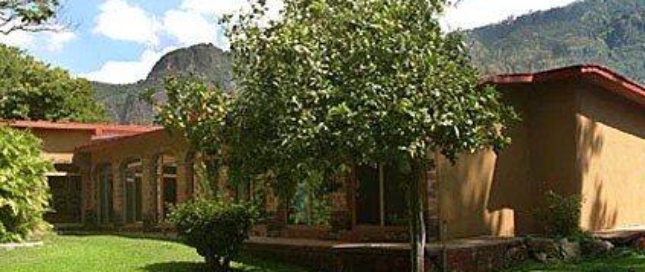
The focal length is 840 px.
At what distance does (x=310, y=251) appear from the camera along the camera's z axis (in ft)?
45.5

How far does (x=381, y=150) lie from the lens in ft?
32.8

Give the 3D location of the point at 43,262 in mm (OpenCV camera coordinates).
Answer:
(-4717, 2128, 14006)

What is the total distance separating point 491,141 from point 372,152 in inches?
76.4

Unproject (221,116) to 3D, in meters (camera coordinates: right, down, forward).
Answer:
(-1.35, -0.26, 11.22)

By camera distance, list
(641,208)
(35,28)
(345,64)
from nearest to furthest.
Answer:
(345,64) → (641,208) → (35,28)

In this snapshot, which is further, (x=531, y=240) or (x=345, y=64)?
(x=531, y=240)

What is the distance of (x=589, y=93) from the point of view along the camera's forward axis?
51.5ft

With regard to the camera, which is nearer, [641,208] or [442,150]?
[442,150]

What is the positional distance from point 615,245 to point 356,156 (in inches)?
252

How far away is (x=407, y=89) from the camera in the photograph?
997cm

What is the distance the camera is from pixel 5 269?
13133 mm

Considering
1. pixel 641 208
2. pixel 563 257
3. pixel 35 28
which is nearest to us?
pixel 563 257

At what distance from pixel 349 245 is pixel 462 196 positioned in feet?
6.99

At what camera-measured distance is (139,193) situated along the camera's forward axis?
73.0 feet

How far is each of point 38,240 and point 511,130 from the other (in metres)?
9.83

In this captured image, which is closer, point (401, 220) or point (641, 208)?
point (401, 220)

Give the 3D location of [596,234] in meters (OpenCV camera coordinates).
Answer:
(4.81, 1.73, 14.95)

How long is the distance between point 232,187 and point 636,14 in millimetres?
53169

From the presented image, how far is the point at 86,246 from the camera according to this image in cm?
1609

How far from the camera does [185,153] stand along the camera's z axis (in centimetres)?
1912

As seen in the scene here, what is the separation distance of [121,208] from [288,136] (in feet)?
47.2

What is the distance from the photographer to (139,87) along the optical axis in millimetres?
52814
